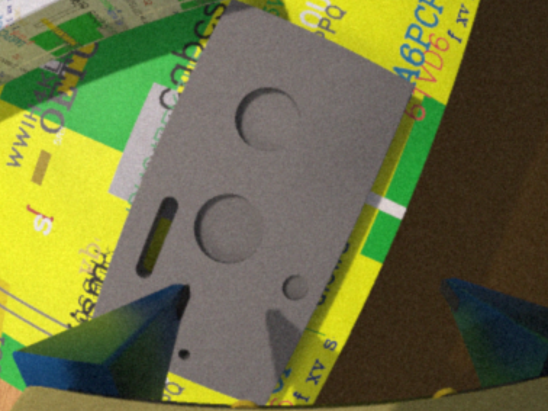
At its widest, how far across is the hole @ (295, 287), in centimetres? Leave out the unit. 1.2
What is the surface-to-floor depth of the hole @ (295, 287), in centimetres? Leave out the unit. 0.4
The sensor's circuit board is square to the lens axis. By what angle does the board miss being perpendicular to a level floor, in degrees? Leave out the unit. 86
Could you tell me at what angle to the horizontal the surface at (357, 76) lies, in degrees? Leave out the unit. 0
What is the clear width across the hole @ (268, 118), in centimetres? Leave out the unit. 2.9
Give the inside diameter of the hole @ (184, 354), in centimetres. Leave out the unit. 0.6
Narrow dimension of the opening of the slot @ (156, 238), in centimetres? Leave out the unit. 0.8
